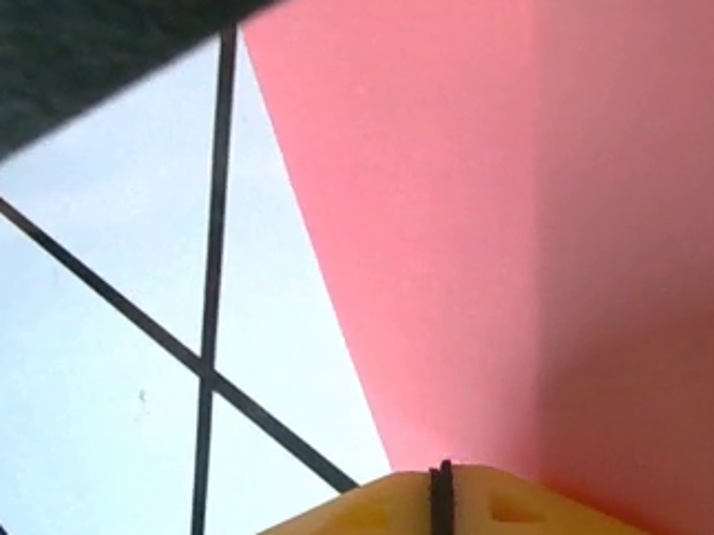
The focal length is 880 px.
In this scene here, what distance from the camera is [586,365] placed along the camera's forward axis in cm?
9.2

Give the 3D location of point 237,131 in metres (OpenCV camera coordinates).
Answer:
(-0.017, -0.020, 0.127)

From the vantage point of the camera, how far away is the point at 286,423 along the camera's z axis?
136mm

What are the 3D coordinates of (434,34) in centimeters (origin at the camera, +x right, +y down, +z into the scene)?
(0.9, -2.6, 9.6)

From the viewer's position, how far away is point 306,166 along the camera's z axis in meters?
0.12

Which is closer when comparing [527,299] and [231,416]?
[527,299]

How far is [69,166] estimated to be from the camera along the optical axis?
0.17m

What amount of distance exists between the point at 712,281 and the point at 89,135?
4.60 inches

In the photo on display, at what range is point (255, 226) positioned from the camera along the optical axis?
0.13m

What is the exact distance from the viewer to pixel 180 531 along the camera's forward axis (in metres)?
0.17

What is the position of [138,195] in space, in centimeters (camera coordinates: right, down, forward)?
(-3.7, -1.3, 15.2)

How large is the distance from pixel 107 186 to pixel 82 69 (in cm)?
12.6

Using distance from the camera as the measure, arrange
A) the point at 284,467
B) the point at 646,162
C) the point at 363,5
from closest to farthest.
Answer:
the point at 646,162 → the point at 363,5 → the point at 284,467

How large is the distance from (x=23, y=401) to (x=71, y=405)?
26 millimetres

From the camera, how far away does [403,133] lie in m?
0.10

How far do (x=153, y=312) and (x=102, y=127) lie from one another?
3.4 cm

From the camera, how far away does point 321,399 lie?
0.13m

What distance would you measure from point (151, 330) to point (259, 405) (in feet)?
0.10

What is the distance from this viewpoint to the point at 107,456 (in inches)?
7.33

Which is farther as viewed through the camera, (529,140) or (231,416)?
(231,416)

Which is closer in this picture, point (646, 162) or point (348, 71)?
point (646, 162)

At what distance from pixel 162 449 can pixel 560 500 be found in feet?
0.34

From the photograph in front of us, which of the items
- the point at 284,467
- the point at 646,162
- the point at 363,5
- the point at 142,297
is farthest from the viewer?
the point at 142,297
